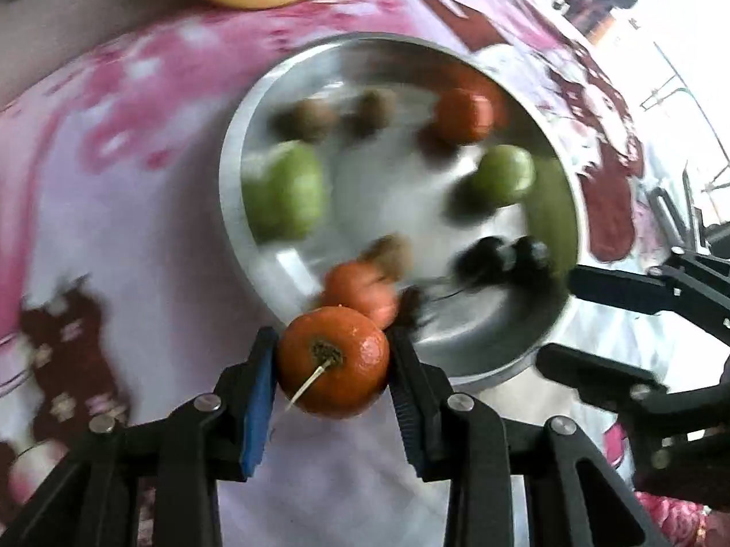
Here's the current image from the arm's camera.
Prompt: If the photo is revealed on screen with an upward wipe, which of the green fruit near [504, 178] or the orange fruit near [342, 338] shows up first?
Response: The orange fruit

Prompt: From the camera's view, which side of the green fruit near [504, 178] should I push, right or left, to slide it away from the orange fruit near [342, 338]?
Response: Left

Prompt: Approaching the orange fruit near [342, 338] to sweep it apart from the green fruit near [504, 178]: come at it from the right or left, in camera terms?
Response: Right

